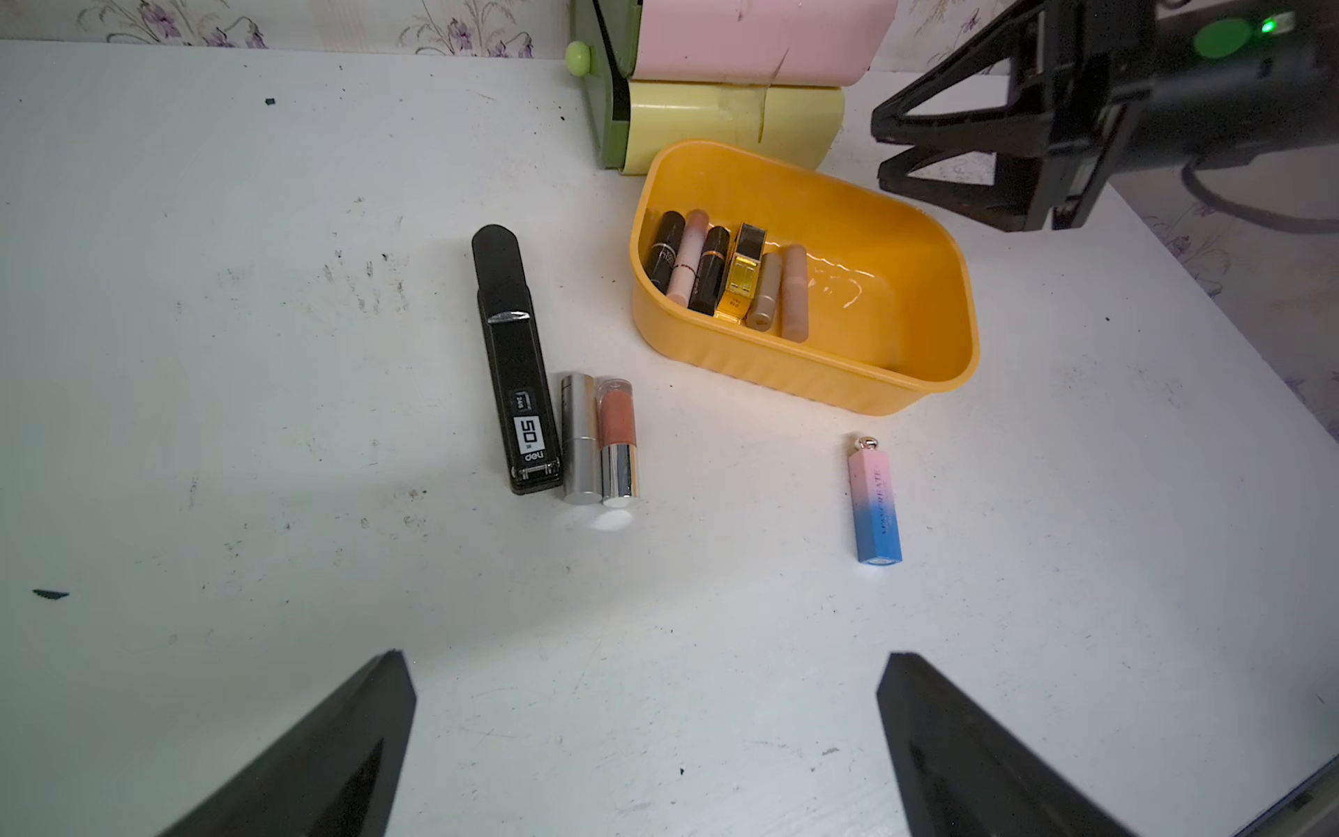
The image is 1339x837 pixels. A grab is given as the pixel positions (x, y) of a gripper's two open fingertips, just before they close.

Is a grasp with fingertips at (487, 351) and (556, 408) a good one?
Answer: No

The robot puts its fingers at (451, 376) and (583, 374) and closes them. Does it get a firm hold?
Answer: Yes

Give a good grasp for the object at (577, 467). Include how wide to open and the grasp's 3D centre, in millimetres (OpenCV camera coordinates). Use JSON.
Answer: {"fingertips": [[479, 385], [605, 366]], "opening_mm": 77, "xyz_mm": [-72, -21, 290]}

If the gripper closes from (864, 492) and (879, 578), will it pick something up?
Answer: No

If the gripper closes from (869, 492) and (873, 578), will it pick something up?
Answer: No

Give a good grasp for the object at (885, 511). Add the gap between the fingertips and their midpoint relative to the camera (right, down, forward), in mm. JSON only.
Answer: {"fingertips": [[828, 492], [908, 522]], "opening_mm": 59, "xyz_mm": [141, 60, 318]}

